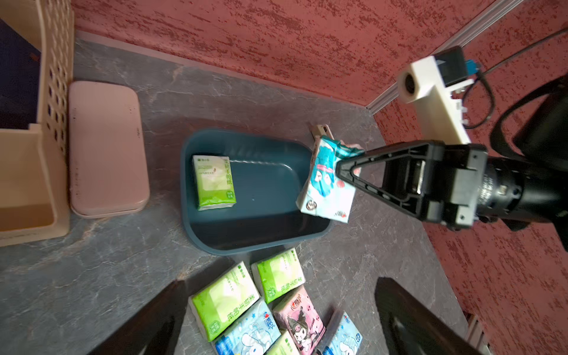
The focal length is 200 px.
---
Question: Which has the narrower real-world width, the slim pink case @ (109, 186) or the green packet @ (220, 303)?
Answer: green packet

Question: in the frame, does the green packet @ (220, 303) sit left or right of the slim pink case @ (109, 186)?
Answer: right

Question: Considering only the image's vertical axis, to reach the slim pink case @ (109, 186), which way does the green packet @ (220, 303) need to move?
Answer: up

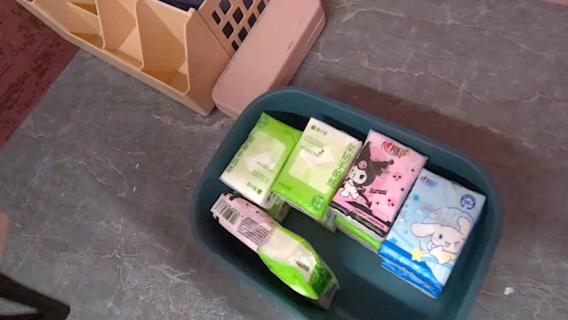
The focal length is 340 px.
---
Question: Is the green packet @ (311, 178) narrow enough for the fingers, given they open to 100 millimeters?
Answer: Yes.

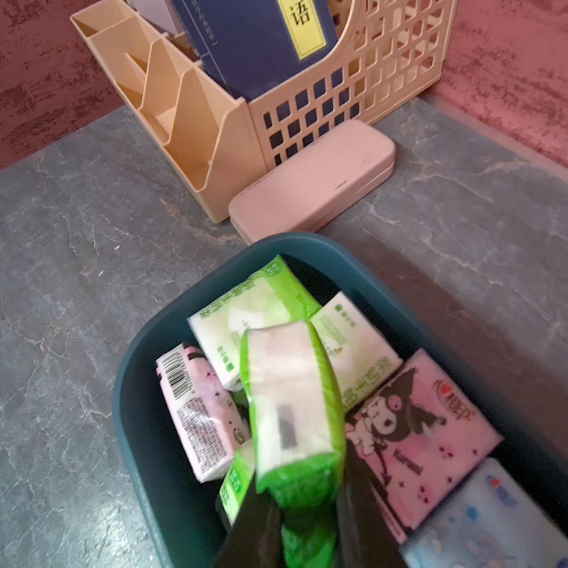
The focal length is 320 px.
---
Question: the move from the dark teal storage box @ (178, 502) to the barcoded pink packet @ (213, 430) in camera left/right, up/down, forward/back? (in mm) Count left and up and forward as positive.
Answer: [-17, +32, +6]

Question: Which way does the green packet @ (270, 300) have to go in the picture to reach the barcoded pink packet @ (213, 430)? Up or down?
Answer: down

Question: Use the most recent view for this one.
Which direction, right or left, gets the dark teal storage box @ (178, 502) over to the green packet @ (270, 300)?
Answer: right

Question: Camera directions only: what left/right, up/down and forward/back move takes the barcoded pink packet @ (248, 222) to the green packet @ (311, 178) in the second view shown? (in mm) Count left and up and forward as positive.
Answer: [-56, +35, -5]

